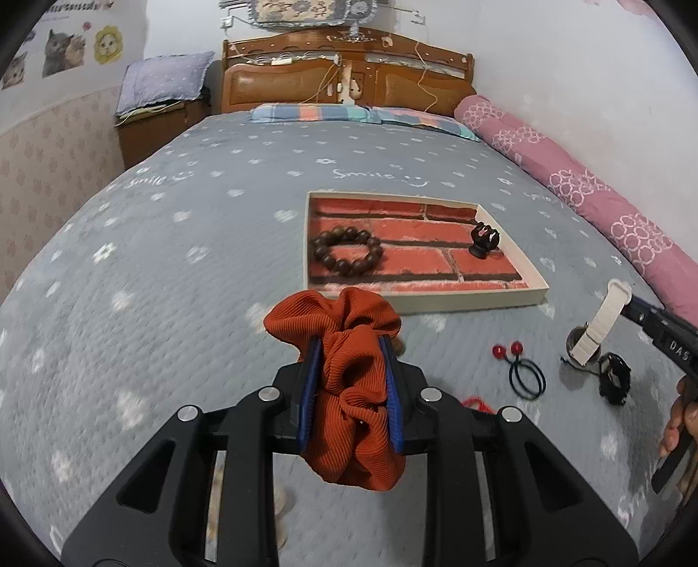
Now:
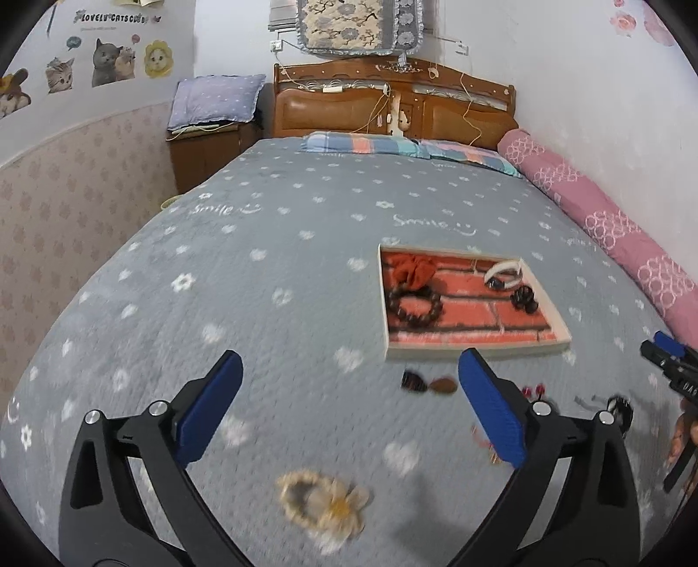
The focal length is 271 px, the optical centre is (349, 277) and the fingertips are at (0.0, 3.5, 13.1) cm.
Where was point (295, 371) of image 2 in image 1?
[198, 335]
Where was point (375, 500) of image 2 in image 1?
[298, 504]
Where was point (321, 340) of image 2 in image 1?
[233, 297]
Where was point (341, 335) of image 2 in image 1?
[257, 289]
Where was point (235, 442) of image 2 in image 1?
[131, 423]
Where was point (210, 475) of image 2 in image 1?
[107, 465]
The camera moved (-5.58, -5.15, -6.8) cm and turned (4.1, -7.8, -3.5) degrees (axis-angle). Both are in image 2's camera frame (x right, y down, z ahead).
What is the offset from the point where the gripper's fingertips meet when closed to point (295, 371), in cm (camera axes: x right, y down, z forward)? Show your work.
Match in image 1: (198, 335)
Lens distortion: too large to triangulate
Depth by eye: about 32.7 cm
Right of the camera: about -6.8 cm
Down from the camera: about 12.0 cm
Offset = (right, down, depth) - fingertips = (-6.8, 12.0, 32.7) - (0.0, 3.5, 13.1) = (-6.8, 8.5, 19.6) cm
If I closed now, would that point be between the fingertips? no
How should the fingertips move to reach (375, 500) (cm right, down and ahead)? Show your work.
Match in image 1: (298, 504)
Lens distortion: too large to triangulate
Depth by eye: about 20.5 cm
Right of the camera: about 2.7 cm
Down from the camera: about 22.7 cm
Offset = (right, down, depth) - fingertips = (2.7, 22.7, 20.5) - (0.0, 3.5, 13.1) = (2.7, 19.2, 7.4) cm
If I closed now, would that point be between the fingertips? no
